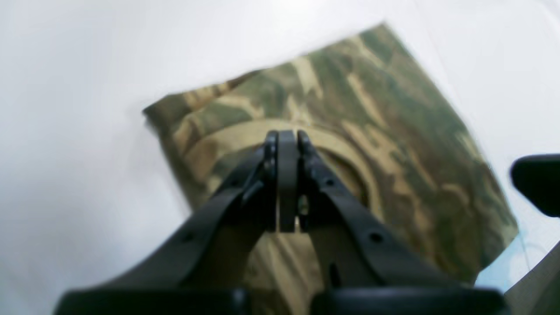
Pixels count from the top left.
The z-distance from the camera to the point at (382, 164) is 21.9 cm.
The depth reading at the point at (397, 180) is 21.8 cm.
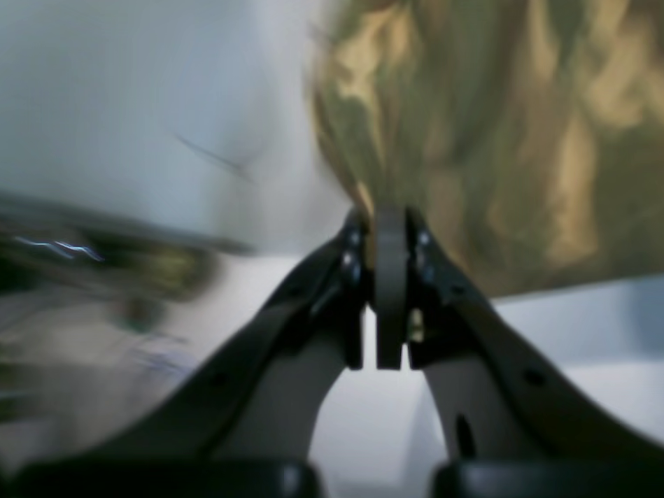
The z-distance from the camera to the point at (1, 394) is 53.2 cm.
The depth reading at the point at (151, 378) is 46.1 cm.
